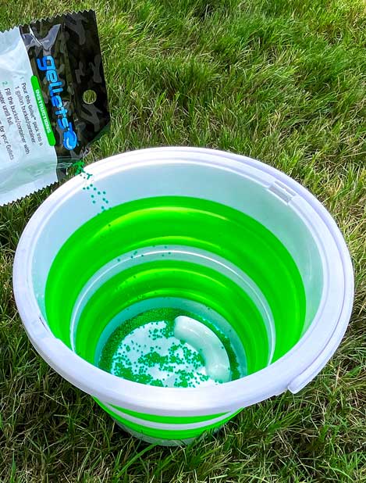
1. In the real world, how wide is the bucket rim? Give it in inches.
8.1 inches
2. Could you estimate how far the bucket rim is from the camera? Give it in inches.
19.1 inches
